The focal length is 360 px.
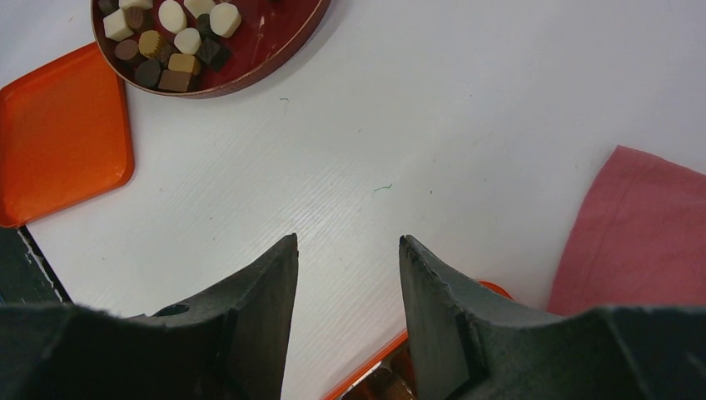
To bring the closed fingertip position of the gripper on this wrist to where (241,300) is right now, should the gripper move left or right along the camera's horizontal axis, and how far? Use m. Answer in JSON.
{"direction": "left", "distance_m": 0.023}

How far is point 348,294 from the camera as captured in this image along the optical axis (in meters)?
0.305

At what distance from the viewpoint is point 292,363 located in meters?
0.306

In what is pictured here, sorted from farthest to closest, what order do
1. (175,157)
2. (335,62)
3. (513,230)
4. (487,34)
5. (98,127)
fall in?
(98,127) > (175,157) > (335,62) > (487,34) > (513,230)

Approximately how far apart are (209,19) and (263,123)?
0.129 metres

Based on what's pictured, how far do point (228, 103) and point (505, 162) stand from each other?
0.273 meters

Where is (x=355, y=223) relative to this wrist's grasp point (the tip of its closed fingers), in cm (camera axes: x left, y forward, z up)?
(-0.5, 16.5, -0.3)

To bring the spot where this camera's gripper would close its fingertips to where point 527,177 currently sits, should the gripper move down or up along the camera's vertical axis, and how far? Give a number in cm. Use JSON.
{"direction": "up", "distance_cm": 3.6}

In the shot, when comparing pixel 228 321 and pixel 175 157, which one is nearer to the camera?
pixel 228 321

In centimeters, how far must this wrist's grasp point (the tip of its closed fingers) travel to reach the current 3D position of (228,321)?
8.7

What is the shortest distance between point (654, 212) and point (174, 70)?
1.450 ft

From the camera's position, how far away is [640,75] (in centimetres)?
28.0

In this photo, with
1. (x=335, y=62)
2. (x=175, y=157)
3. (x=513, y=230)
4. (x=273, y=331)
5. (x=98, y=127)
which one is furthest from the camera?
(x=98, y=127)

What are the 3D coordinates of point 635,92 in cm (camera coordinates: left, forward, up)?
(-22.2, 27.9, 8.5)

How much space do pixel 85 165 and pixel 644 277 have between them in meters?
0.533

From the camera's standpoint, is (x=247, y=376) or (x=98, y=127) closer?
(x=247, y=376)

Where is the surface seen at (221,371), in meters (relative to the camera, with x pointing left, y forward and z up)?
(0.022, 0.061, -0.029)

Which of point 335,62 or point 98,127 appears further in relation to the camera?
point 98,127

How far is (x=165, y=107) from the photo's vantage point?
0.390m

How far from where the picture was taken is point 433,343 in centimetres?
8.7

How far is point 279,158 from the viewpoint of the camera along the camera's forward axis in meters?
0.344

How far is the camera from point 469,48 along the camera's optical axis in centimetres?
31.8

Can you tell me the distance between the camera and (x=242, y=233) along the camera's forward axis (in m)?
0.340

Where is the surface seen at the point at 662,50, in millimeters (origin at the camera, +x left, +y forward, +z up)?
(-244, 280, 118)

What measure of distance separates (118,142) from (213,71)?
0.438 feet

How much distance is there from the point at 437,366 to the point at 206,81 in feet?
1.236

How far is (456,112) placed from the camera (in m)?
0.311
